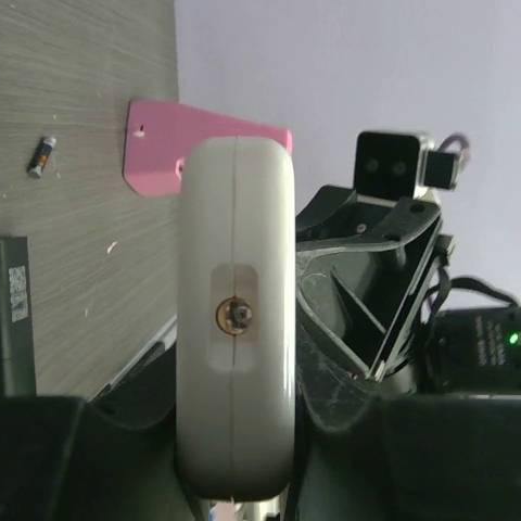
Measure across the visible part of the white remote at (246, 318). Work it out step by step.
Physical size ≈ 1.9 cm
Edges: (177, 318), (294, 318)
Apparent size = 294 - 177 = 117 px
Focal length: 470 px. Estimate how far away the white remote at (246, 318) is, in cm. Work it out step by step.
Depth = focal length · physical size / apparent size = 470 · 1.9 / 117 = 7.6 cm
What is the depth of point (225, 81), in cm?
78.0
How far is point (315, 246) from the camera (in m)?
0.190
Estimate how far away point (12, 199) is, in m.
0.370
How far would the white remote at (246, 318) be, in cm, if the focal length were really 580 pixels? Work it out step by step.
Depth = focal length · physical size / apparent size = 580 · 1.9 / 117 = 9.4 cm
